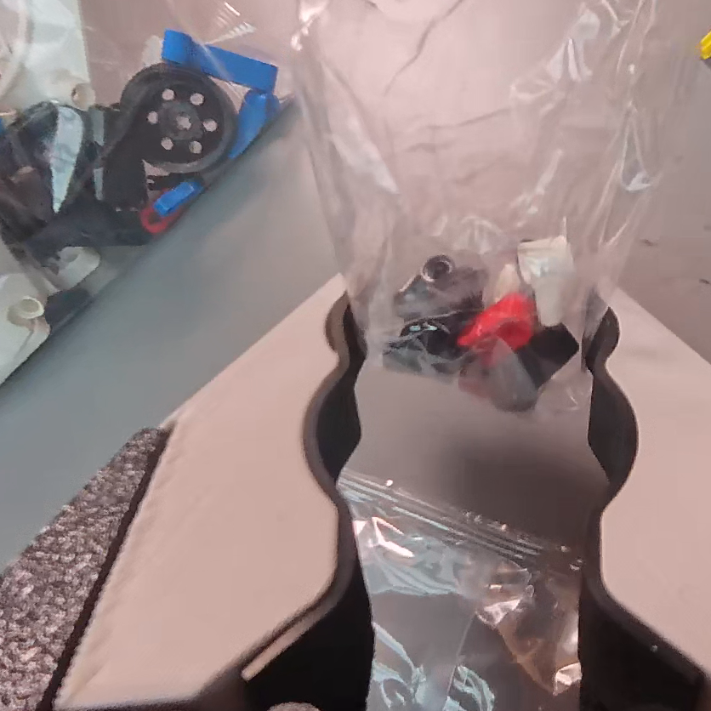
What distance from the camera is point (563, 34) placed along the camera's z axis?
0.614 feet

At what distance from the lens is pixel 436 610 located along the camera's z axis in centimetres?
15.4

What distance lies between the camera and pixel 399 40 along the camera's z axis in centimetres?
21.1

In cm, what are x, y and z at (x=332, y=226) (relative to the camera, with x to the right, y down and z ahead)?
(-0.4, -3.6, 19.8)

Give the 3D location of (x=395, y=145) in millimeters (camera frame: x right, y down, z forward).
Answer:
(13, -57, 188)

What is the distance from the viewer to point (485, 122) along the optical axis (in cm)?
18.5

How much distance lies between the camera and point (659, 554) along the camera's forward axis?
0.232 ft

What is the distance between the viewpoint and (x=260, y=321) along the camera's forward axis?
20.3 centimetres

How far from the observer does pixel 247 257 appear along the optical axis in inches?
8.35

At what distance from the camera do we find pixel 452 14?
20.8cm

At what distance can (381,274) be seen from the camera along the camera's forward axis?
0.133 m
